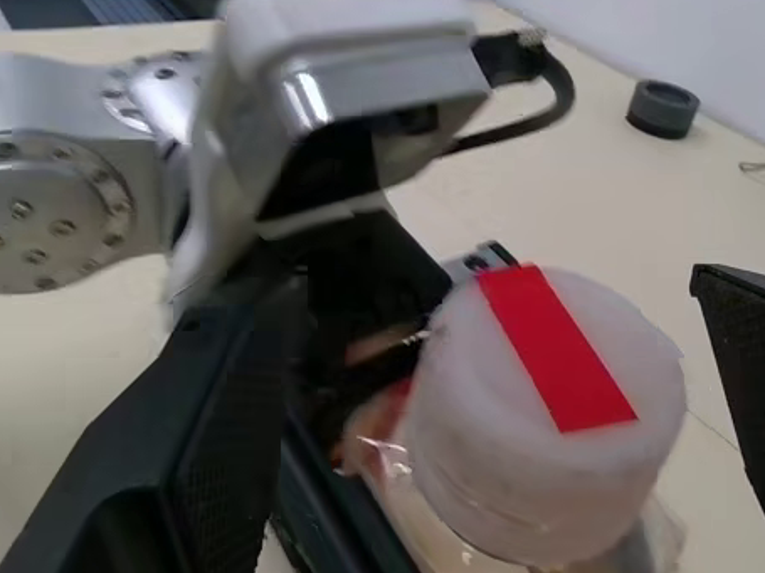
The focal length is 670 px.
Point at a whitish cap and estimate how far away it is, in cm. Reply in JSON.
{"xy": [552, 400], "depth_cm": 9.9}
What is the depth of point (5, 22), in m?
0.890
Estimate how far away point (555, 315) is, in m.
0.109
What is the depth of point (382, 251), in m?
0.173
